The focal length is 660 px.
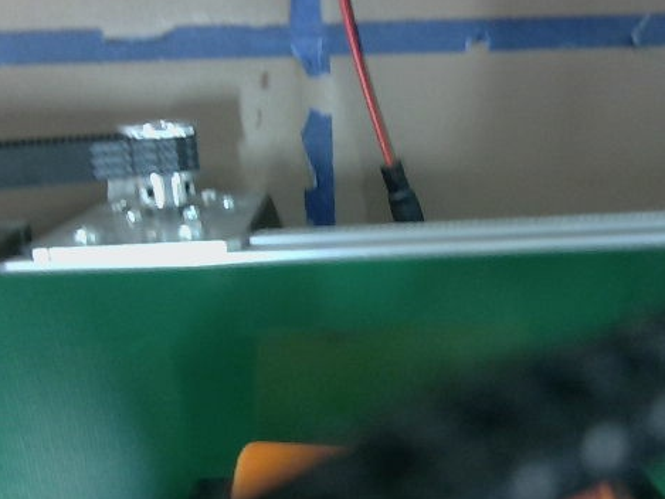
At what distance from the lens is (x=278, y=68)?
0.681 feet

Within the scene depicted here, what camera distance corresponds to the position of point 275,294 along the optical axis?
0.153 metres

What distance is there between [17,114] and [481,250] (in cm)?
15.2

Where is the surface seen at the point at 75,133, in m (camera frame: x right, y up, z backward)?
(-0.081, 0.037, -0.213)

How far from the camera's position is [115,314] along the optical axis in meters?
0.155

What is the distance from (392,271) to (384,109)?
0.256 feet

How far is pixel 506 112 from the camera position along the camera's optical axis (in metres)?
0.212

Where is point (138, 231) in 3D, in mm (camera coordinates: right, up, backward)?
(-48, 4, -164)

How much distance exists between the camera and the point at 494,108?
211 mm

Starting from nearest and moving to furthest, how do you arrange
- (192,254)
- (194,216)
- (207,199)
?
(192,254)
(194,216)
(207,199)

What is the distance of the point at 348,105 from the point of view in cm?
21.1

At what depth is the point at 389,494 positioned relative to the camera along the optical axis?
0.095m

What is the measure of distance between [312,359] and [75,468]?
66 mm

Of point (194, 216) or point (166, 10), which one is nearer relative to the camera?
point (194, 216)

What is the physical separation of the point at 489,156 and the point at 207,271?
10.9 cm

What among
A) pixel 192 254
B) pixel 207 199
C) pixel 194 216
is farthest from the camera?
pixel 207 199

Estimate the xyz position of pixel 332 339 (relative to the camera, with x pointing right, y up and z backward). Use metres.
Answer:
(0.000, -0.022, -0.157)

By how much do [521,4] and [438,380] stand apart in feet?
0.395

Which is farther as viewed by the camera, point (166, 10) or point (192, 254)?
point (166, 10)

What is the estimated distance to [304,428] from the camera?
6.46 inches

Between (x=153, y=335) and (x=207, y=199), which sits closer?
(x=153, y=335)

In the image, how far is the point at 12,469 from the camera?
0.167 m

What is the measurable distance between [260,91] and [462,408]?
0.137m
